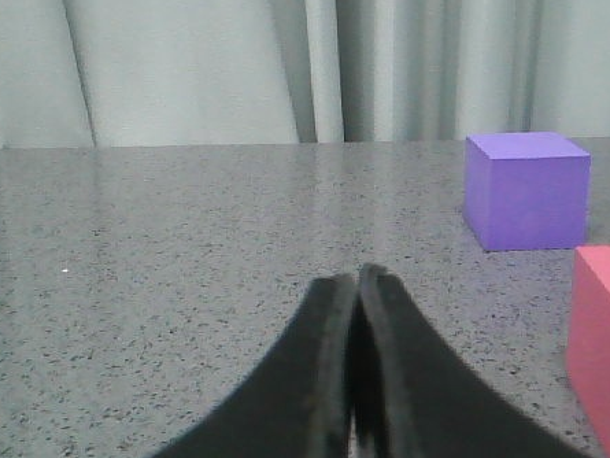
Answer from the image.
Prompt: is the spot at pixel (x=559, y=370) nearer to camera compared to the spot at pixel (x=350, y=364)
Response: No

Prompt: Where along the depth axis is the spot at pixel (x=568, y=150), counting from the camera?
Response: About 15.6 inches

Prompt: How far off is the spot at pixel (x=322, y=7) from whoever took this picture?
Response: About 23.9 inches

Prompt: Tell me how far into the scene the spot at pixel (x=117, y=222) sits, measured from the camera.
Response: About 19.0 inches

Prompt: Estimate how far from the lens the spot at pixel (x=55, y=0) is.
Response: About 24.4 inches

